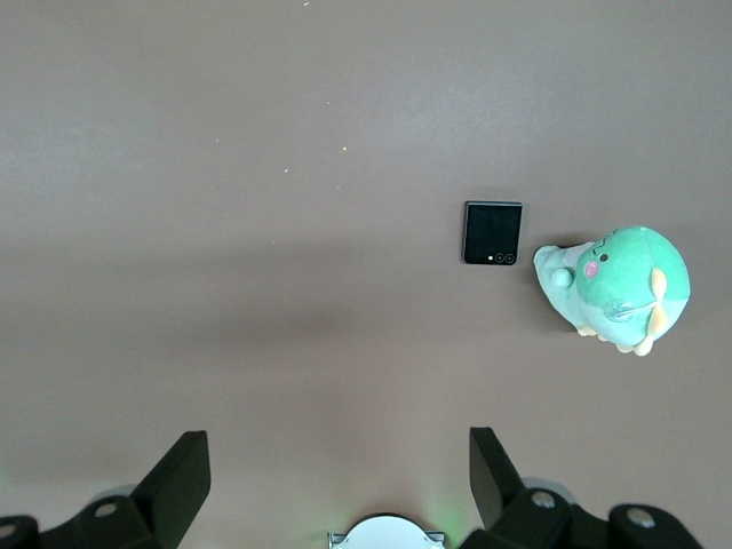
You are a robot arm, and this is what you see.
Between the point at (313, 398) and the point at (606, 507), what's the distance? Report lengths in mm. Approximately 484 mm
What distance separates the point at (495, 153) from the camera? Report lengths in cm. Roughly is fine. Approximately 57 cm
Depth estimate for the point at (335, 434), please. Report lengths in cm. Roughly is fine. Approximately 67 cm
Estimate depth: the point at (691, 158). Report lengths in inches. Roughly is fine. Approximately 22 in
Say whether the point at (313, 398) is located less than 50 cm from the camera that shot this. No
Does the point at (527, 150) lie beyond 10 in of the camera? Yes
